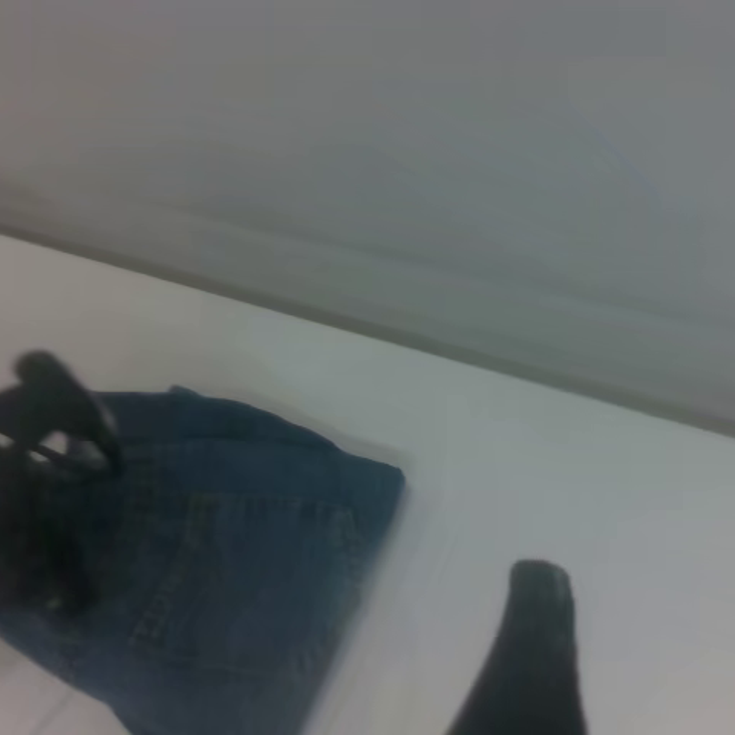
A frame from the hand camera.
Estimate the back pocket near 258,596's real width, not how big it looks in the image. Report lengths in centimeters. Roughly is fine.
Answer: Approximately 13 centimeters.
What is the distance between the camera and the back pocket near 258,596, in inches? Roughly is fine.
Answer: It's about 25 inches away.
